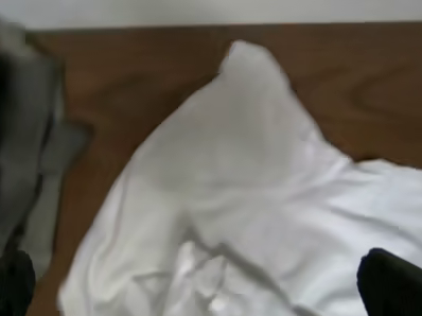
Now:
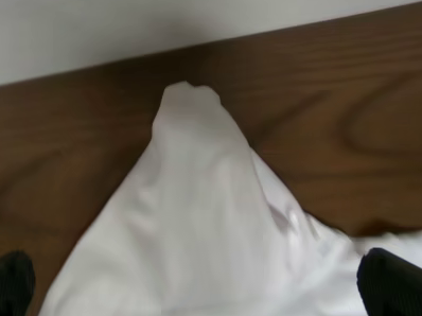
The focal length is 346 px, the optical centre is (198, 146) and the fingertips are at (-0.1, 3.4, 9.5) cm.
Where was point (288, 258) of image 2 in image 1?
[303, 161]
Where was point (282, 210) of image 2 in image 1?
[304, 131]
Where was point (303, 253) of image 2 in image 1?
[315, 161]
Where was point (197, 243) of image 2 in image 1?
[240, 142]
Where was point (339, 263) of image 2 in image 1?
[340, 173]
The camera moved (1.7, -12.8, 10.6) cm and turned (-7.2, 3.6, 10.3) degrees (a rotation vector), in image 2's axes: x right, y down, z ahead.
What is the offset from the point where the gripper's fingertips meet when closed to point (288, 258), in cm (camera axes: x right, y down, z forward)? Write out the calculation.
In image 1: (303, 161)
Lens distortion: small
Without the rotation = (303, 161) rotated by (7.2, -3.6, -10.3) degrees = (277, 101)
Shift in y = 101 − 258 = -157 px
Pixels from centre = 101 − 146 = -45 px
Depth = (focal length × move down − pixels from centre × move ahead) / shift = (346 × (-12.8) − (-45) × 10.6) / (-157) = (-4428.8 − (-477)) / (-157) = -3951.8 / (-157) = 25.2 cm
Right of the camera ≈ 6.7 cm
Down from the camera ≈ 8.2 cm
From the fingertips = (right, down, depth) − fingertips = (6.7, 8.2, 25.2) − (-0.1, 3.4, 9.5) = (6.8, 4.8, 15.7) cm
Between the fingers? no
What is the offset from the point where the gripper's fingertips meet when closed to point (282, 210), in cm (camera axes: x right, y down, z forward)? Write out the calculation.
In image 1: (304, 131)
Lens distortion: small
Without the rotation = (304, 131) rotated by (7.2, -3.6, -10.3) degrees = (274, 71)
Shift in y = 71 − 210 = -139 px
Pixels from centre = 71 − 146 = -75 px
Depth = (focal length × move down − pixels from centre × move ahead) / shift = (346 × (-12.8) − (-75) × 10.6) / (-139) = (-4428.8 − (-795)) / (-139) = -3633.8 / (-139) = 26.1 cm
Right of the camera = (x − centre x) × depth / focal length = (282 − 198) × 26.1 / 346 = 6.3 cm
Down from the camera = (y − centre y) × depth / focal length = (210 − 146) × 26.1 / 346 = 4.8 cm
From the fingertips = (right, down, depth) − fingertips = (6.3, 4.8, 26.1) − (-0.1, 3.4, 9.5) = (6.4, 1.4, 16.6) cm
Between the fingers? no
